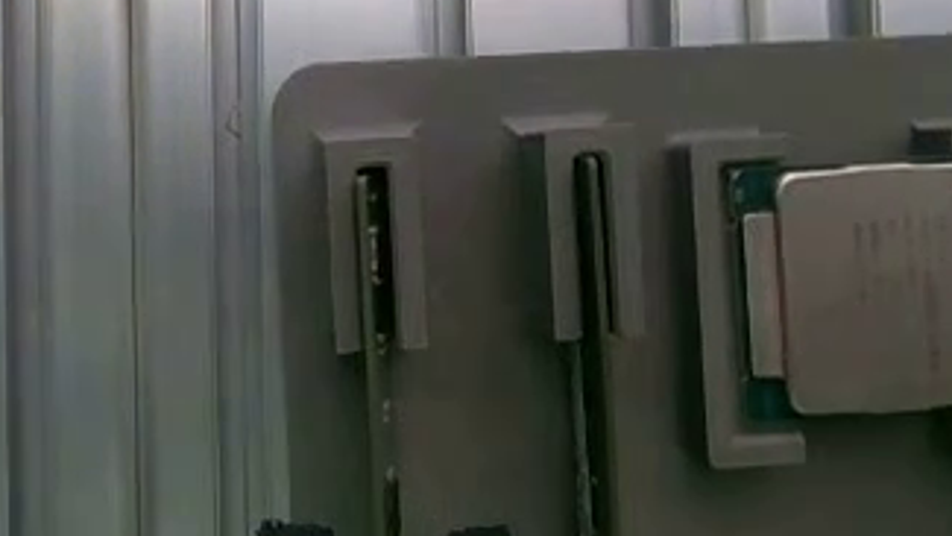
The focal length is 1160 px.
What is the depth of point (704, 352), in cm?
20.1
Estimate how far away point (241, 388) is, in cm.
21.7
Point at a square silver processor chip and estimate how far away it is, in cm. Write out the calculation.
Position in the image: (886, 256)
Edges: (881, 165), (894, 410)
Size in the image = sqrt((894 - 881)^2 + (410 - 165)^2) = 245 px
Real size ≈ 4.3 cm
Depth = focal length * real size / size in the image = 1160 * 4.3 / 245 = 20.4 cm
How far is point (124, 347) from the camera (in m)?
0.216
